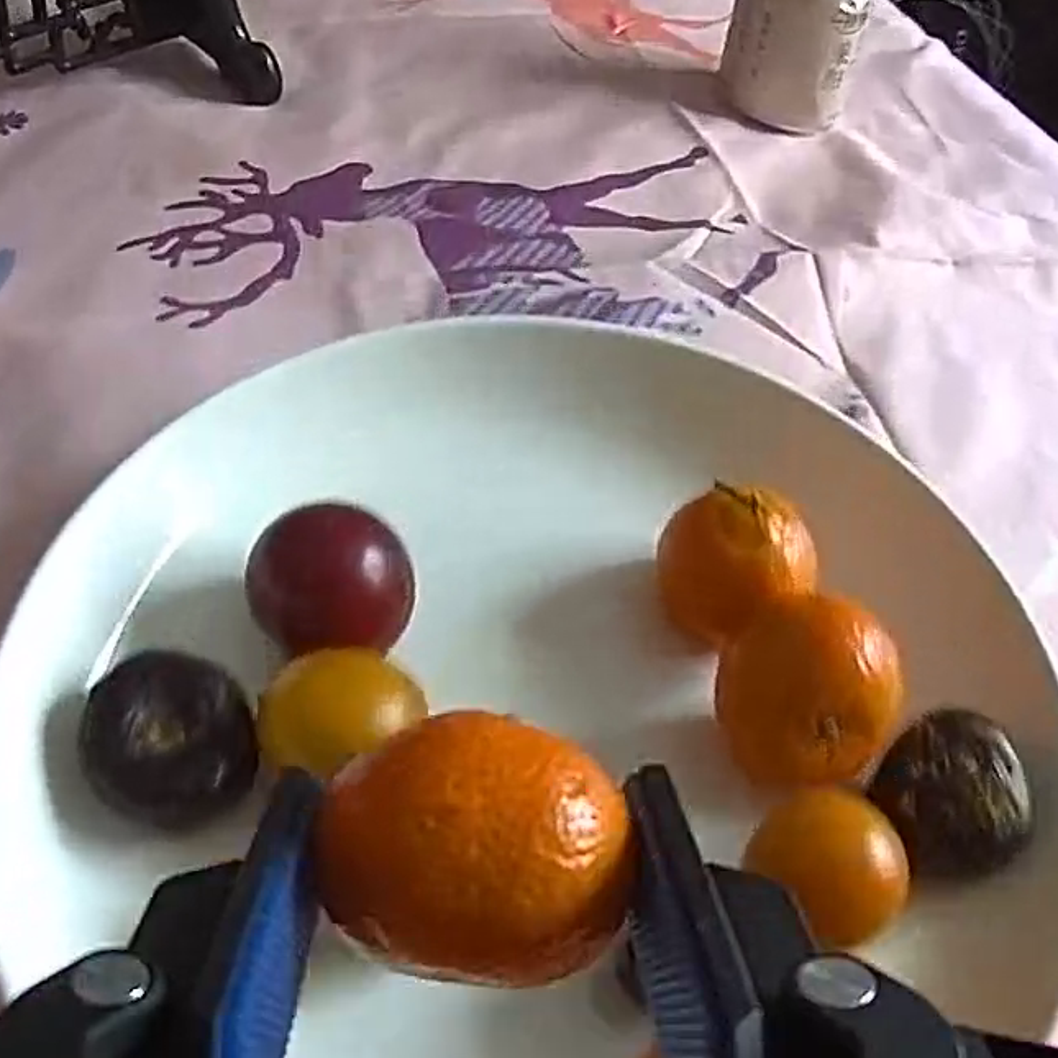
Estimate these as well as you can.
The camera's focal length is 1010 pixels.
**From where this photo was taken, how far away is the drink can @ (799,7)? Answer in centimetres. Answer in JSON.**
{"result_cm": 39.1}

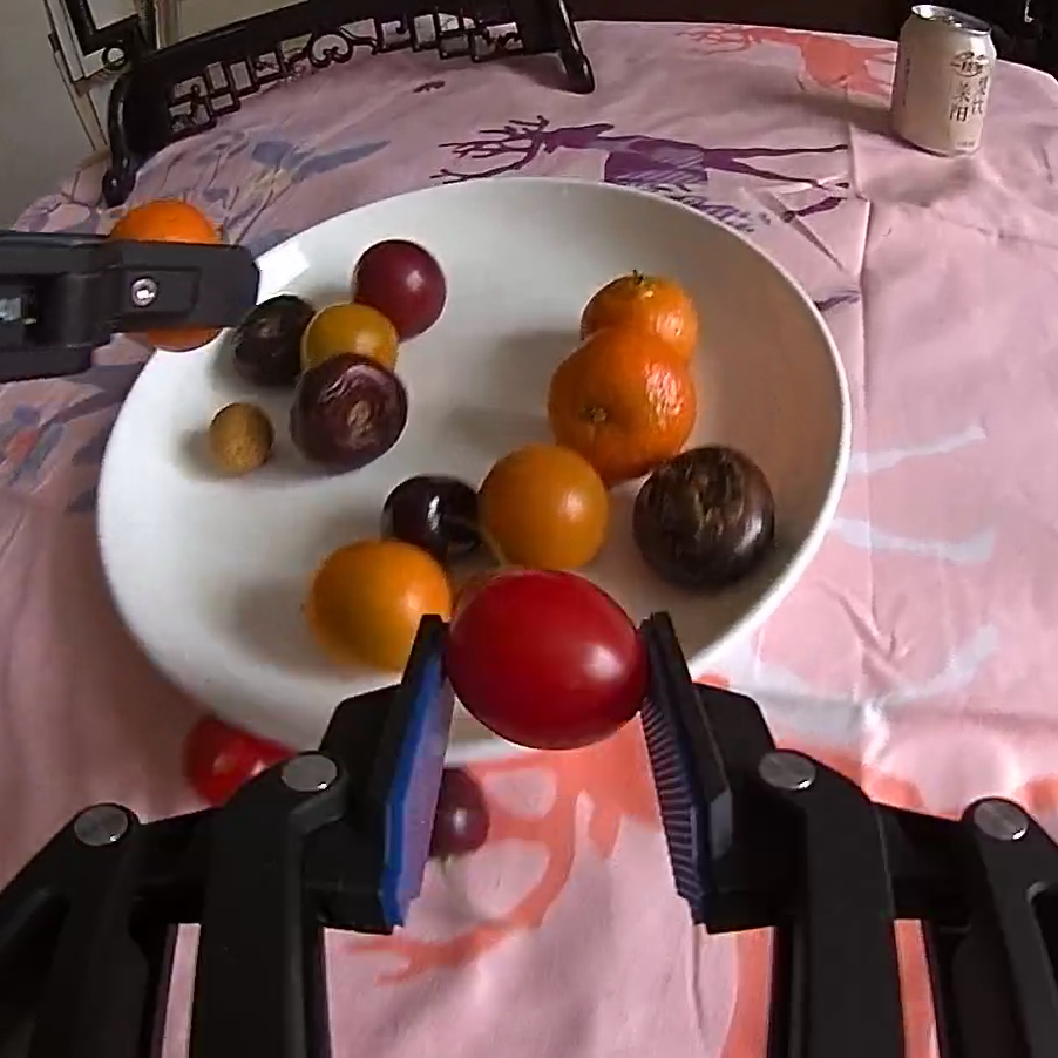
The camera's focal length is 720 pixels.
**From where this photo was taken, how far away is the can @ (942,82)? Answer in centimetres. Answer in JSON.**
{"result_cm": 34.8}

